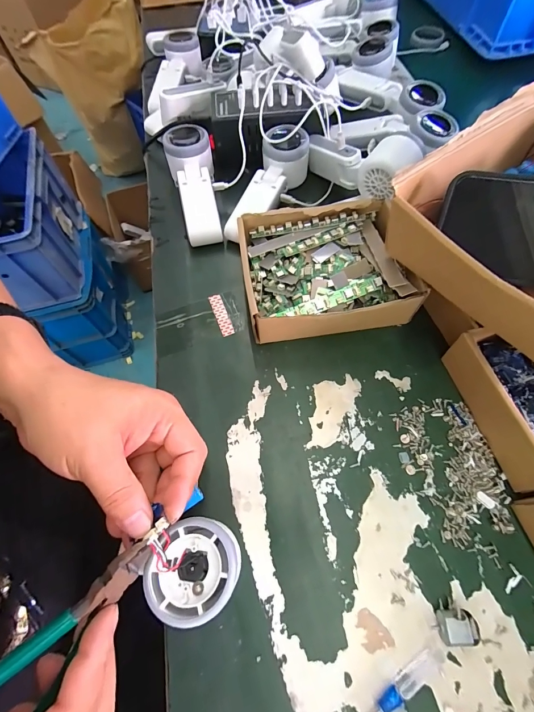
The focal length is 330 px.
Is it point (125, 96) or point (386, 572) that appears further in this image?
point (125, 96)

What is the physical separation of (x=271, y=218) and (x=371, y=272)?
121 millimetres

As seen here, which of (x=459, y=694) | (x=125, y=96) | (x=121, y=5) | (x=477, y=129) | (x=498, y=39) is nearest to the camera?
(x=459, y=694)

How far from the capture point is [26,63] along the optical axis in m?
1.900

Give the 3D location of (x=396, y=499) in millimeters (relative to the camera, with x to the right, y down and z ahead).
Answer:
(106, 118, 268)

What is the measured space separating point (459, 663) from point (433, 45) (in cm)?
86.2

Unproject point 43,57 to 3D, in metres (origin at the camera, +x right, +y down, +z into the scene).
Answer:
(-0.738, -0.987, 1.078)

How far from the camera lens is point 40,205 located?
78.5 centimetres

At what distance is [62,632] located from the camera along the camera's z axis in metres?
0.174

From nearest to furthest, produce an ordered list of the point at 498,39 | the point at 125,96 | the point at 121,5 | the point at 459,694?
the point at 459,694, the point at 498,39, the point at 121,5, the point at 125,96

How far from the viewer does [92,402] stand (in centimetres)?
20.3

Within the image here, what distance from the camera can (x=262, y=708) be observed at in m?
0.215

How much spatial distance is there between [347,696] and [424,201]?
38.1 centimetres

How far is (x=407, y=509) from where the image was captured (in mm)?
264

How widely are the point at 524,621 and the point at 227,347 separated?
1.033 feet

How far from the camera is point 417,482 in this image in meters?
0.273

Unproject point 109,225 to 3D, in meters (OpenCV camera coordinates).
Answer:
(-0.644, -0.532, 1.333)

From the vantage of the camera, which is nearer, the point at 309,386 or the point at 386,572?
the point at 386,572

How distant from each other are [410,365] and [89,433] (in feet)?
0.915

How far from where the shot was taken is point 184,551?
21.9cm

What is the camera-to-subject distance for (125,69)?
115.2cm

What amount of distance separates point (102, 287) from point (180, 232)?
2.521 ft

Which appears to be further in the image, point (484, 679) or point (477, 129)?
point (477, 129)
